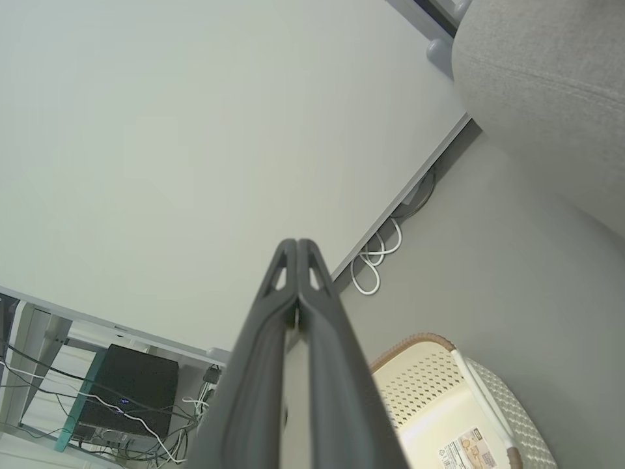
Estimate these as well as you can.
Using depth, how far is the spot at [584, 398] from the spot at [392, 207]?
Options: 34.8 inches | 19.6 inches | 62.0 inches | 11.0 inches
19.6 inches

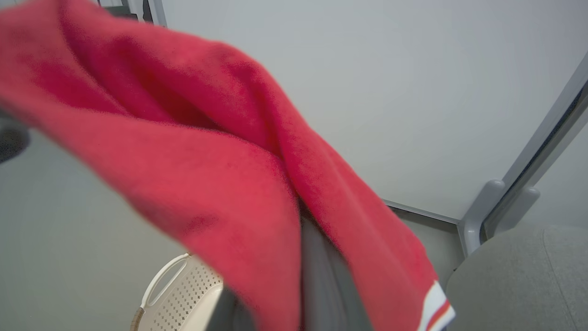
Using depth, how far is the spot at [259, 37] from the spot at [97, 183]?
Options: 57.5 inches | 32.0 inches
32.0 inches

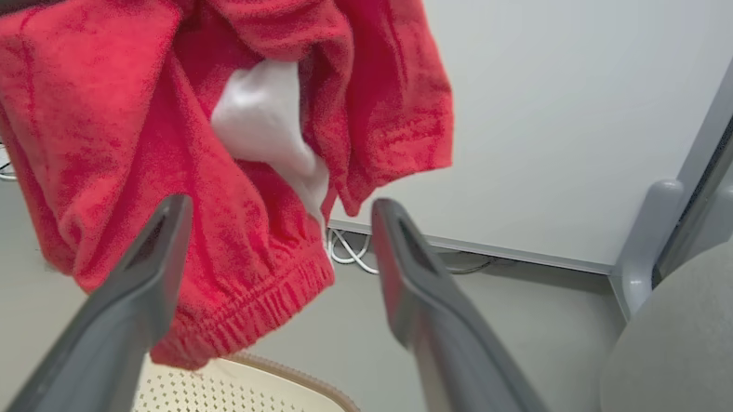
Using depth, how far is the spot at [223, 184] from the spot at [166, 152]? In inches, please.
0.7 inches.

